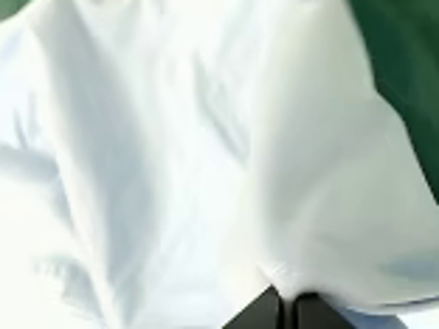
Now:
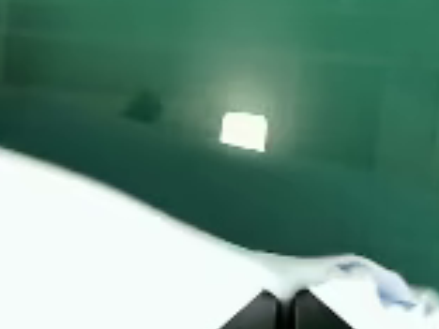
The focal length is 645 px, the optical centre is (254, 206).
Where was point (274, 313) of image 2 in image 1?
on the gripper
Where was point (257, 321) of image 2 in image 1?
on the gripper
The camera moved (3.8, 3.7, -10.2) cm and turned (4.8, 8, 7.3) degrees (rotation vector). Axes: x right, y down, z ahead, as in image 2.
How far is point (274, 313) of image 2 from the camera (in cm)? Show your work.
In image 1: it moves with the camera, so can't triangulate
Depth by eye ~ 14.4 cm
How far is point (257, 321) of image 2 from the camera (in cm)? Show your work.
In image 1: it moves with the camera, so can't triangulate
Depth by eye ~ 13.8 cm
